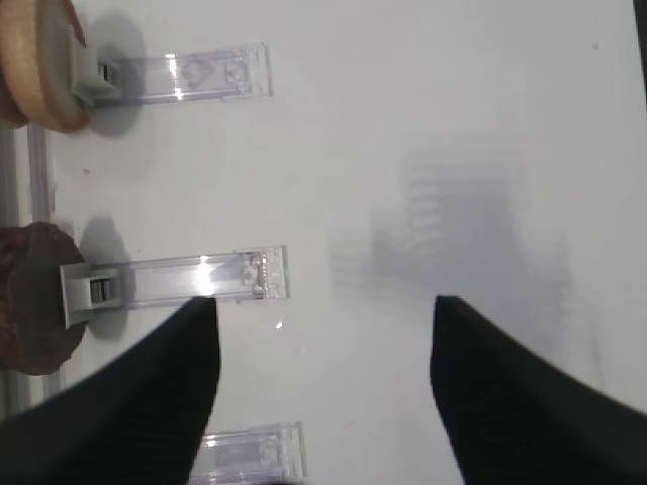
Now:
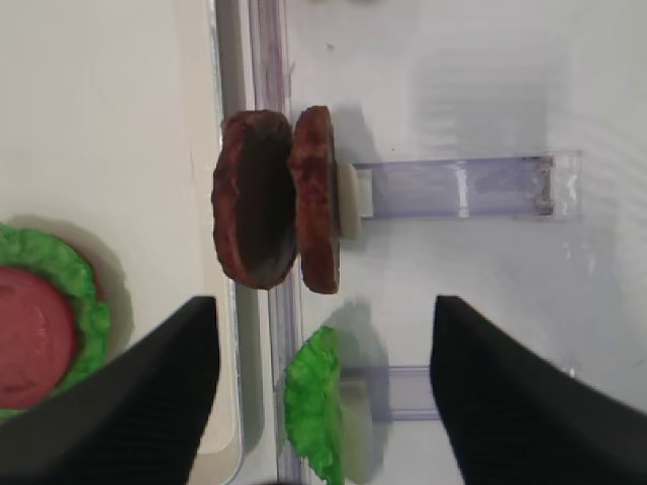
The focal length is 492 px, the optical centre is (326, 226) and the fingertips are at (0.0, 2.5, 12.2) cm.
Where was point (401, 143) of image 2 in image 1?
[146, 246]
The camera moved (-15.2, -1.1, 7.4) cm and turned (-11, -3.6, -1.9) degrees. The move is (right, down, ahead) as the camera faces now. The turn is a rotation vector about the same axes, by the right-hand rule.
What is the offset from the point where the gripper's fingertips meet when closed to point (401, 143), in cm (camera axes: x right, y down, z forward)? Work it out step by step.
Match in image 1: (146, 246)
Lens distortion: small
With the camera's turn undone = (146, 246) rotated by (11, 3.6, 1.9) degrees = (180, 146)
Disparity in x = 180 - 401 = -221 px
Pixels from centre = 180 - 326 = -146 px
Depth = (focal length * move right - pixels from centre * move ahead) / disparity = (492 * (-15.2) - (-146) * 7.4) / (-221) = (-7478.4 - (-1080.4)) / (-221) = -6398 / (-221) = 29.0 cm
Right of the camera = (x - centre x) * depth / focal length = (401 - 326) * 29.0 / 492 = 4.4 cm
Down from the camera = (y - centre y) * depth / focal length = (143 - 226) * 29.0 / 492 = -4.9 cm
Offset = (right, down, depth) - fingertips = (4.4, -4.9, 29.0) - (0.0, 2.5, 12.2) = (4.4, -7.4, 16.8) cm
If I closed now, would that point be between the fingertips? no
